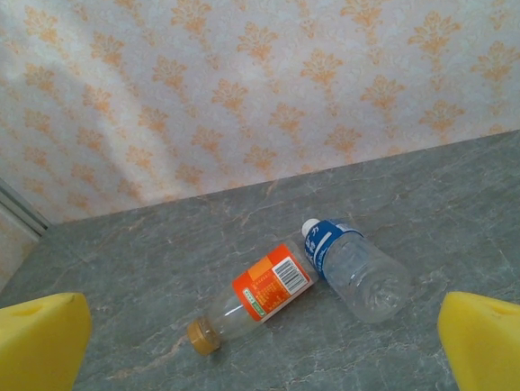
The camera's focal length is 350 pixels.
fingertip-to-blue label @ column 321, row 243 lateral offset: 2.5 inches to the right.
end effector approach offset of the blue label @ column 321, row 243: 9.7 inches.
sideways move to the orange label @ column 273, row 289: 0.5 inches to the right.
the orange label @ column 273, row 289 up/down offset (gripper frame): 8.0 inches down.
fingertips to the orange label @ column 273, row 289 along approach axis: 8.7 inches.
